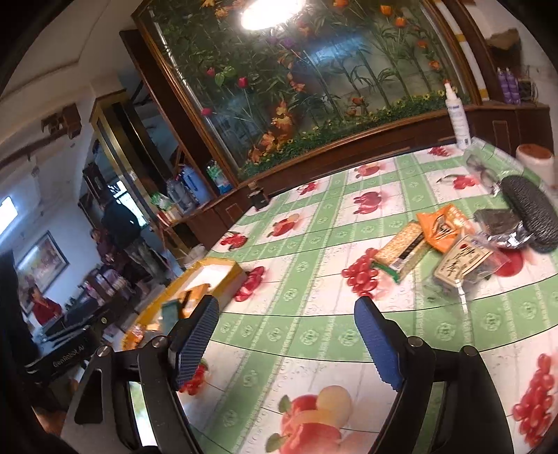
camera range to the point at (371, 223):
0.35 m
nearest to cam (the point at (420, 323)|the point at (297, 324)):
the point at (420, 323)
range to the point at (260, 88):
1.12 m
